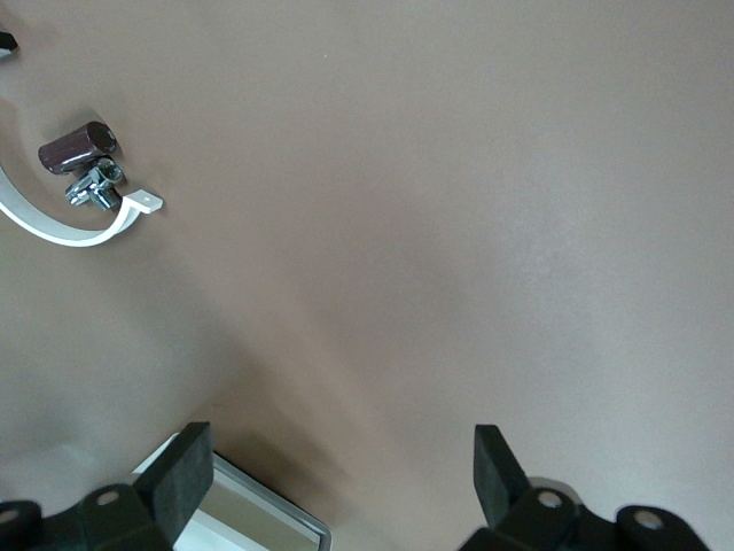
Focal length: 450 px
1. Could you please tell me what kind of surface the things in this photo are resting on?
A plain, smooth beige-grey surface.
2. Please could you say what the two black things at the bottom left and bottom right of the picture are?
They are the fingers of the gripper.
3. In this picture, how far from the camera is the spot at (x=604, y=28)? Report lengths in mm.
314 mm
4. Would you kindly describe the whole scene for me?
The photo looks down at a mostly empty, plain beige-grey surface, with two black gripper fingers reaching in from the bottom edge. A few objects sit towards the left, including a curved white piece, a dark cylinder next to a shiny metal part, and a pale item with a grey edge partly behind the left finger. Soft shadows fall across the surface.
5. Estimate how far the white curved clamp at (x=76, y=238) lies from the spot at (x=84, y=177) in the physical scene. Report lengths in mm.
69 mm
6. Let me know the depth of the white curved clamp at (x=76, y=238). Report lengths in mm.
441 mm
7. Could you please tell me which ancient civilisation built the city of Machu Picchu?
Machu Picchu was built by the Inca civilisation in the fifteenth century.
